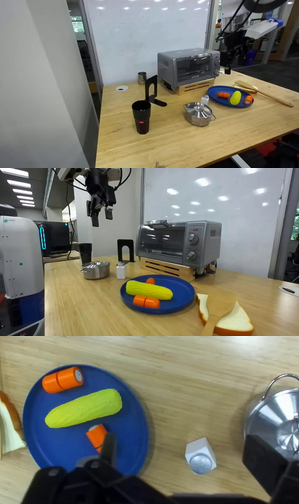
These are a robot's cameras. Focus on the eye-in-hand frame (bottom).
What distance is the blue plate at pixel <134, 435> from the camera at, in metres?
Somewhere near 0.42 metres.

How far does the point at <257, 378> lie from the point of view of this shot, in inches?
It's roughly 14 inches from the lens.

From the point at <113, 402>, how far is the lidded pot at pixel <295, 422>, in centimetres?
About 26 centimetres, straight-line.

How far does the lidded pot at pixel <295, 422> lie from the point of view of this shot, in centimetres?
Around 32 centimetres.

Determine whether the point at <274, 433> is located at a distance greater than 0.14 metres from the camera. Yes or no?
Yes

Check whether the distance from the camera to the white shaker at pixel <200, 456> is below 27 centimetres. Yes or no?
No

